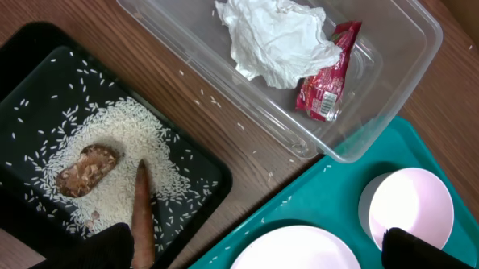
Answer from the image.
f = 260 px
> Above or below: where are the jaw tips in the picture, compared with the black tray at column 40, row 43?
Below
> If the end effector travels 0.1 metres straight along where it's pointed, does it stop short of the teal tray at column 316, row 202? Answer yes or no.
Yes
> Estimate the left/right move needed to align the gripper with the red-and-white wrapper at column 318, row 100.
Right: 0.08 metres
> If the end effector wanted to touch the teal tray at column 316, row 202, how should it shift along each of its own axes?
Right: 0.08 metres; down: 0.15 metres; forward: 0.21 metres
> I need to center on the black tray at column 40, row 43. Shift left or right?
Left
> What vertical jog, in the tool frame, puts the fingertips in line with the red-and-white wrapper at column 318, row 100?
Down: 0.02 metres
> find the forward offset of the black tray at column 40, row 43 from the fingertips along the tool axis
0.24 metres
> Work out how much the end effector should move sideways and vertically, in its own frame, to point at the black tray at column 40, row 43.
Left: 0.24 metres; up: 0.05 metres
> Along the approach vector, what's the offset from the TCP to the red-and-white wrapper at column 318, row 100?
0.26 metres
